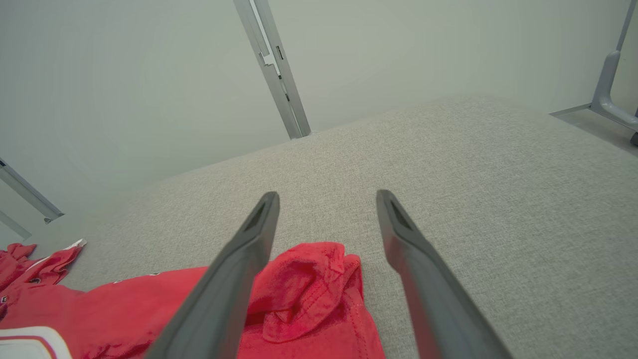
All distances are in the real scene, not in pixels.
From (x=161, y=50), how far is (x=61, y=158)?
0.563m

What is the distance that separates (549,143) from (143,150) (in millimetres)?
1010

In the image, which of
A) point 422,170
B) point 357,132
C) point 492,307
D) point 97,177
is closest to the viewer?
point 492,307

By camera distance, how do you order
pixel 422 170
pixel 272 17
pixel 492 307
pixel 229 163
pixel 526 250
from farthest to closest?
1. pixel 272 17
2. pixel 229 163
3. pixel 422 170
4. pixel 526 250
5. pixel 492 307

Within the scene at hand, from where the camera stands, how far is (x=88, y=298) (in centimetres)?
25.0

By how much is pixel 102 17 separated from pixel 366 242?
33.40 inches

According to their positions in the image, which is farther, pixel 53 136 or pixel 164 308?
pixel 53 136

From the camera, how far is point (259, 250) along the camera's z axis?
81 mm

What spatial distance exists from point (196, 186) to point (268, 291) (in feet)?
1.072

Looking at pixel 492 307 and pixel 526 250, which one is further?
pixel 526 250

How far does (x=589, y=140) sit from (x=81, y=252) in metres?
0.717

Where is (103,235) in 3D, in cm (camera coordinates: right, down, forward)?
(-35.2, 9.3, 38.9)

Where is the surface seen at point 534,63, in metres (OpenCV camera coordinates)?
(0.641, -0.345, 0.705)

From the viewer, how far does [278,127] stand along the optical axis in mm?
789

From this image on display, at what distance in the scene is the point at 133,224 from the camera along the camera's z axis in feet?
1.278

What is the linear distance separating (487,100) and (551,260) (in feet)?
1.077

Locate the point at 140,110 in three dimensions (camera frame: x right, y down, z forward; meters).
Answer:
(-0.544, -0.207, 0.735)

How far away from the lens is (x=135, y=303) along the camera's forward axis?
23.5 centimetres

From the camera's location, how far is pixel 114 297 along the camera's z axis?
0.247 meters

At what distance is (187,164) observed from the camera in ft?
2.774

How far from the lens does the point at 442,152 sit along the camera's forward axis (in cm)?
31.7

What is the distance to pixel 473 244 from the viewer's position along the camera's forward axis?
8.26 inches

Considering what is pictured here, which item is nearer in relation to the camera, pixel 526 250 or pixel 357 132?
pixel 526 250
